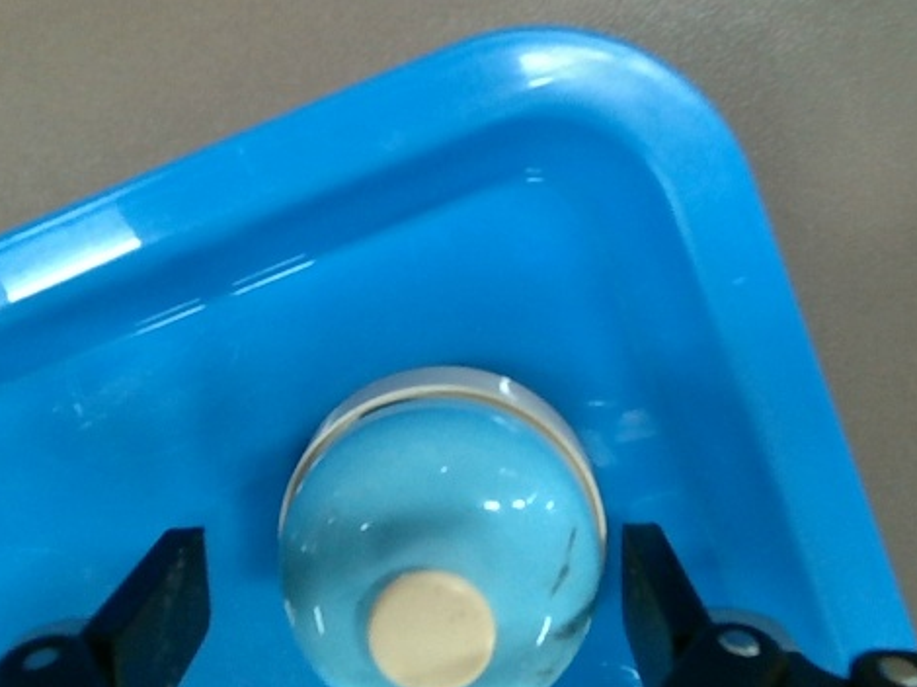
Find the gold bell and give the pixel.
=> Not in the image
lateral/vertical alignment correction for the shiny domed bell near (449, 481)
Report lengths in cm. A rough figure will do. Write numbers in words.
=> Right one centimetre / up three centimetres
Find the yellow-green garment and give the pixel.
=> Not visible
